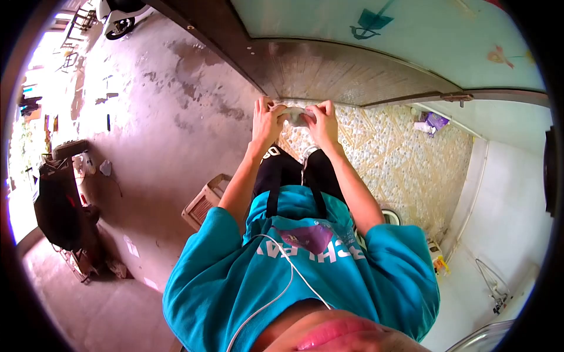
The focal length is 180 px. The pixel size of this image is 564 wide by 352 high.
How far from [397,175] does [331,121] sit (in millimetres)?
1184

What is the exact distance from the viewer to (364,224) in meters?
0.388

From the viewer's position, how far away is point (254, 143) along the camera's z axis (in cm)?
46.5

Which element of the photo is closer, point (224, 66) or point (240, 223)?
point (240, 223)

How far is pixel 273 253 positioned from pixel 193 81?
1.425m

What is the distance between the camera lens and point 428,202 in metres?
1.288

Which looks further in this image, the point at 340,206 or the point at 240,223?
the point at 340,206

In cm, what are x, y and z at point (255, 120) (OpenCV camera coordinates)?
(-7.4, -14.4, 47.9)

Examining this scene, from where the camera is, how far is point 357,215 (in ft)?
1.330

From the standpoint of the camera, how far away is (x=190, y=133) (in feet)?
4.191

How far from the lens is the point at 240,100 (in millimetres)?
1217

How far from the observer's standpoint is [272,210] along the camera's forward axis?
1.629 ft

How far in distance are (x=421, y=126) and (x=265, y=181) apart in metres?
1.265

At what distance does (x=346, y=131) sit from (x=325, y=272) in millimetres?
1176

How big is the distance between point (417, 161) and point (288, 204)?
1.356m

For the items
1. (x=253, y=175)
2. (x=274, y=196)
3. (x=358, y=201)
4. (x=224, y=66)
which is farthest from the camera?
(x=224, y=66)

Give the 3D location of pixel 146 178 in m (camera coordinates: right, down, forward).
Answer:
(-1.310, 0.056, 1.371)

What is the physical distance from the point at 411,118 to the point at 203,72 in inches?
66.70

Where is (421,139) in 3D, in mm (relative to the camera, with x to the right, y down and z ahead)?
(1178, -281, 1171)

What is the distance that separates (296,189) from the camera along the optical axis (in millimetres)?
600

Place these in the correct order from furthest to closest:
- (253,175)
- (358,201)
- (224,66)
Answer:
(224,66) → (253,175) → (358,201)

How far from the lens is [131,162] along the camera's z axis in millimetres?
1347
